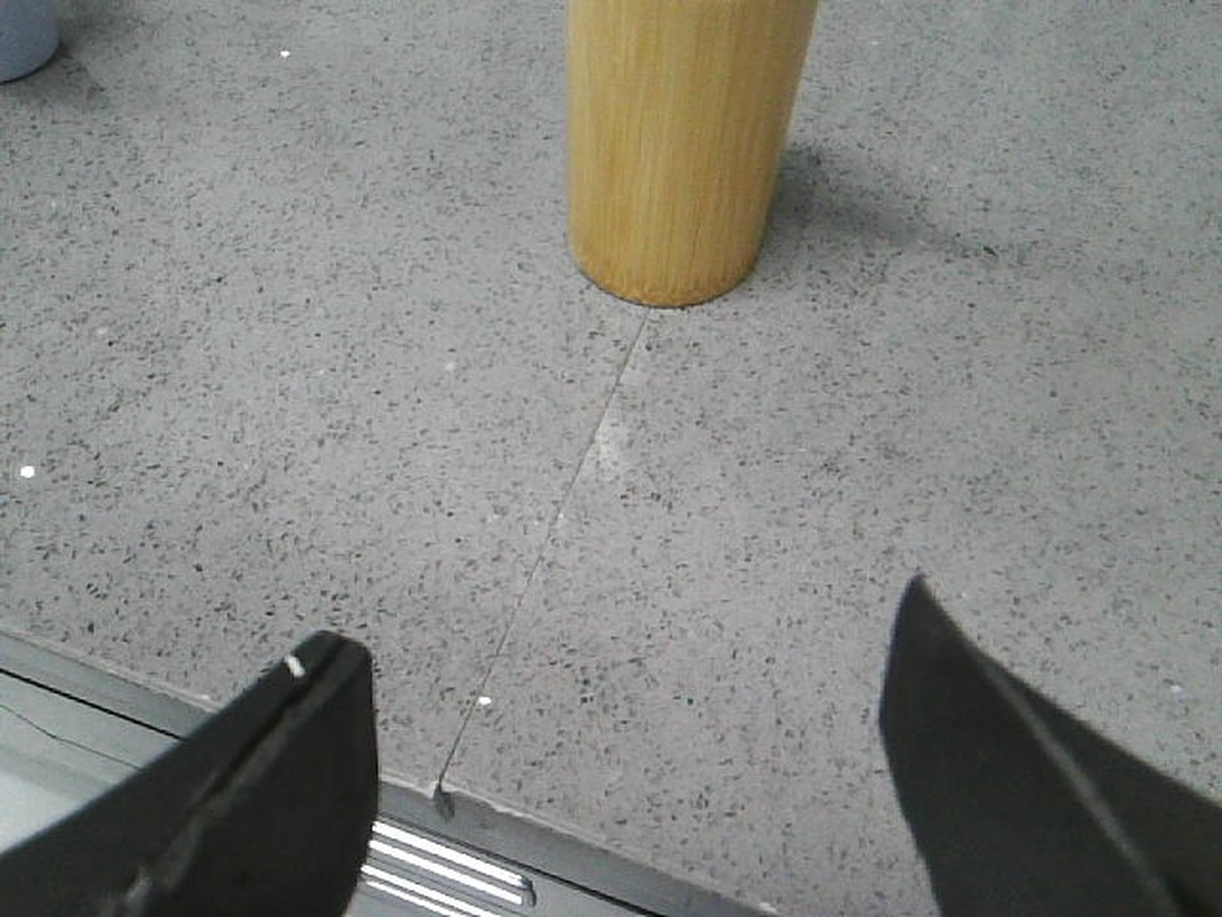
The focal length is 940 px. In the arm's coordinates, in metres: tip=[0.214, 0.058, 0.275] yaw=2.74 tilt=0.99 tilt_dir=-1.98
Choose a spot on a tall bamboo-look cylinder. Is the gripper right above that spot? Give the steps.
Tall bamboo-look cylinder: pixel (680, 85)
Going straight down, the gripper lands: below the image
Gap right in the image: about 0.021 m
Gap up in the image: about 0.213 m
Image right, in the arm's axes = (cos(yaw), sin(yaw)) = (cos(2.74), sin(2.74)) = (-0.920, 0.391)
Image up, in the arm's axes = (-sin(yaw), cos(yaw)) = (-0.391, -0.920)
Move = gap right * image right + gap up * image up = 0.021 * (-0.920, 0.391) + 0.213 * (-0.391, -0.920) = (-0.103, -0.188) m
Goal = tip + move = (0.214, 0.058) + (-0.103, -0.188) = (0.111, -0.130) m
Distance to move = sqrt((-0.103)^2 + (-0.188)^2) = 0.214 m
Lined up (within 0.02 m)? 0.214 >= 0.02, so no
